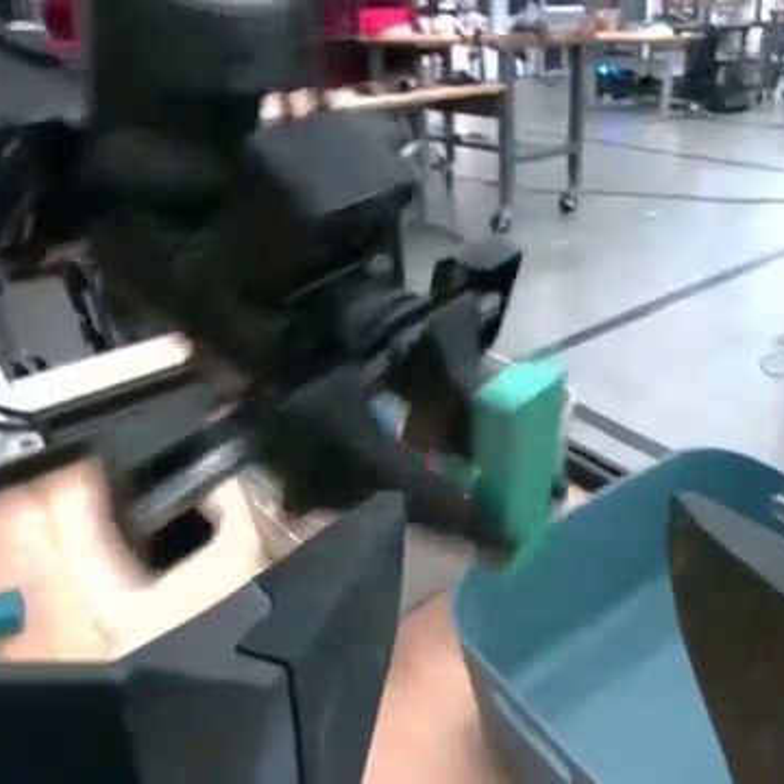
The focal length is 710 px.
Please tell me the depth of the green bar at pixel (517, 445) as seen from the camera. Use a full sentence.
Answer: Along the camera's viewing axis, the green bar at pixel (517, 445) is 20.0 cm out.
